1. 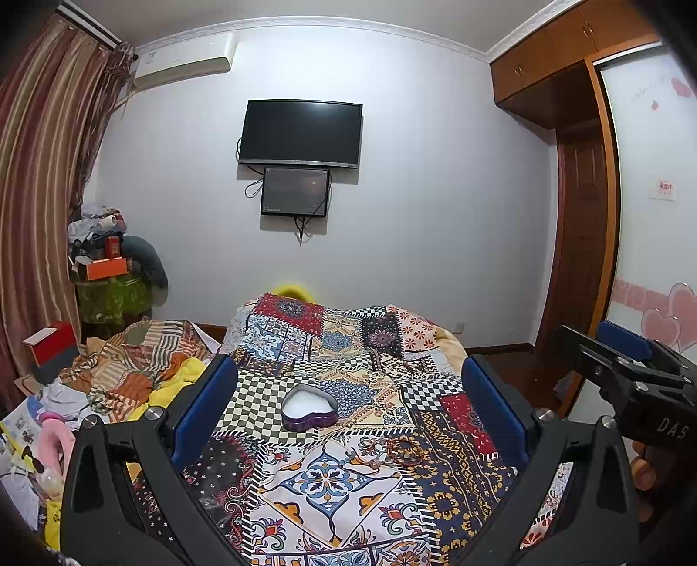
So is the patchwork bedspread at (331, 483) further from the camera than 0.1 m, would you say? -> yes
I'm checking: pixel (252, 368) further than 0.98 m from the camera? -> no
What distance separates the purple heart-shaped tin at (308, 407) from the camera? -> 0.44 m
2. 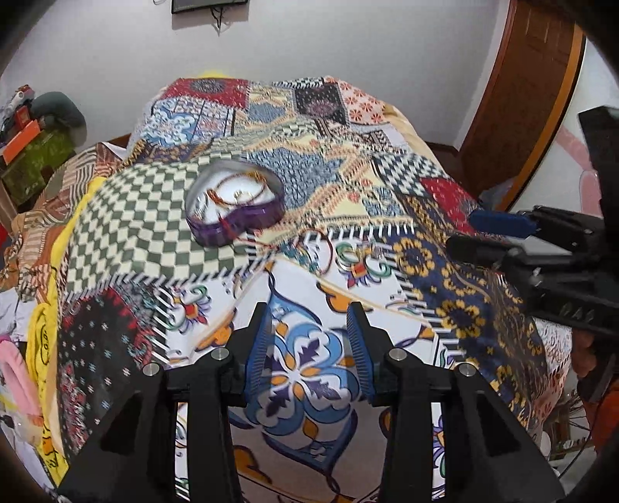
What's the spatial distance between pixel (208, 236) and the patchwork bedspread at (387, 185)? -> 0.22 m
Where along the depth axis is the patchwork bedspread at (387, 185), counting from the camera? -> 0.29 m
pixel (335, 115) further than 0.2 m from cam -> yes
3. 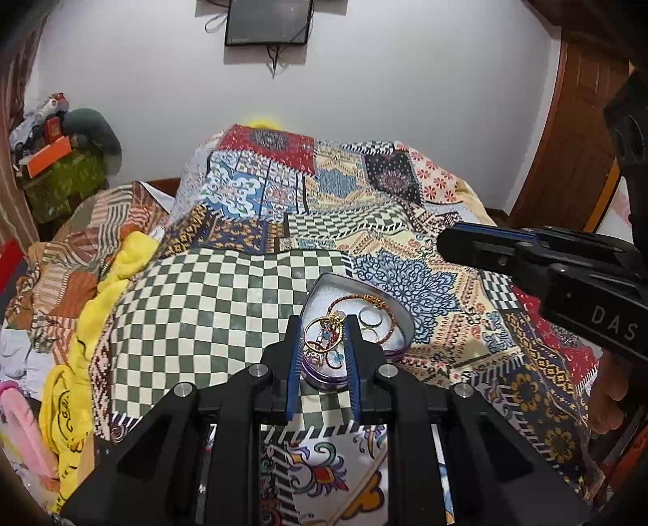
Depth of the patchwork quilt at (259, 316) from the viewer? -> 0.22 m
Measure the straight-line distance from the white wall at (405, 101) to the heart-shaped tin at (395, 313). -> 1.41 m
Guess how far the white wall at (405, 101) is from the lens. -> 1.16 m
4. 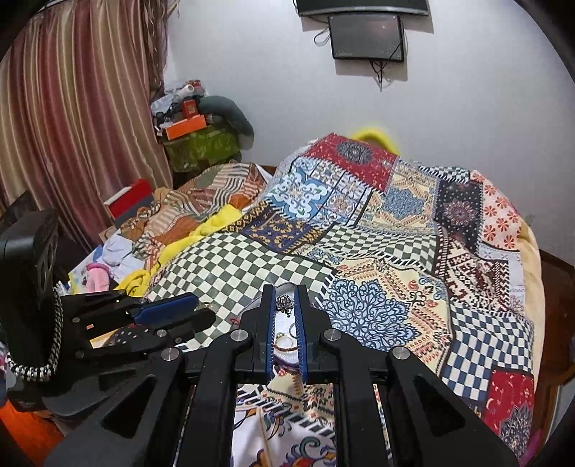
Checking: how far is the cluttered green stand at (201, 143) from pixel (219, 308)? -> 1.40 m
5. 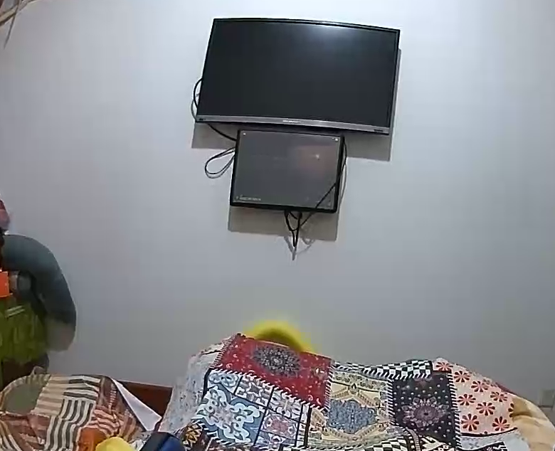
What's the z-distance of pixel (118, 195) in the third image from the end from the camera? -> 0.64 m
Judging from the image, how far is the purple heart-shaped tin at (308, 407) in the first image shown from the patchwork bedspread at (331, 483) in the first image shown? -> 0.19 m
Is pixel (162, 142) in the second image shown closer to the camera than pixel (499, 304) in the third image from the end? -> no
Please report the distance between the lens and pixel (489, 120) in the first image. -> 1.58 m
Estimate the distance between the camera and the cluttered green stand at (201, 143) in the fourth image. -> 1.37 m
